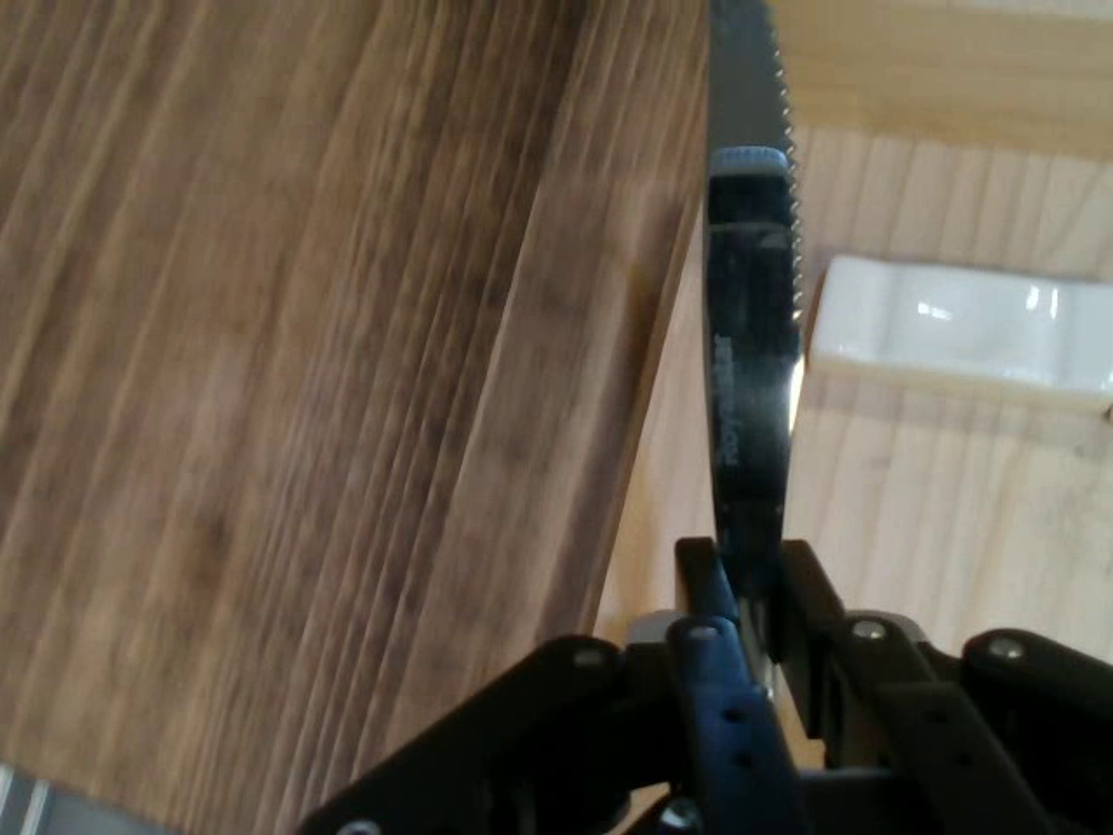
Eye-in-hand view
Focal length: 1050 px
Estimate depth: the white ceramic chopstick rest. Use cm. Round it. 38 cm
